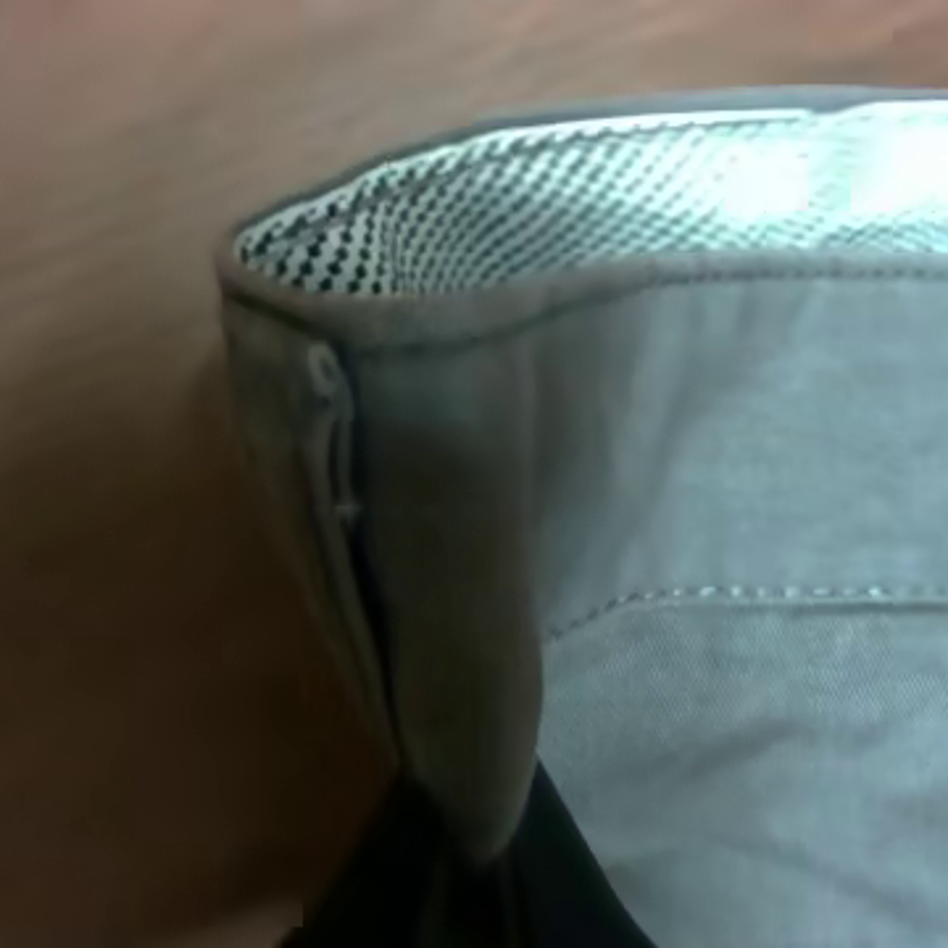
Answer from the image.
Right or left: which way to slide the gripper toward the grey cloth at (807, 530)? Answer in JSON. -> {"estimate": "right"}
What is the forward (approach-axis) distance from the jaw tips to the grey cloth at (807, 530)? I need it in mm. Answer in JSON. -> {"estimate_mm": 21}
